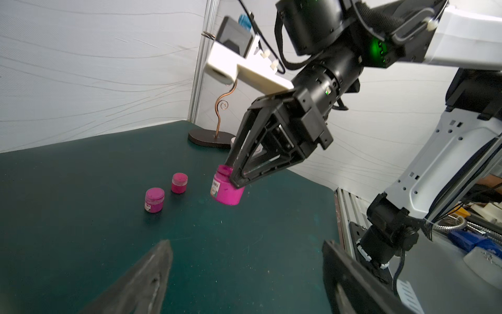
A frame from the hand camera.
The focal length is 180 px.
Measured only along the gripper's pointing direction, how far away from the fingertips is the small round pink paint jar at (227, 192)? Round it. 8 cm
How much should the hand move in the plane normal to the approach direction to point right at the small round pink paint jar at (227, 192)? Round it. left 2 cm / down 3 cm
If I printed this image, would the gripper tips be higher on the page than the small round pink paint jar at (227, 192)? no
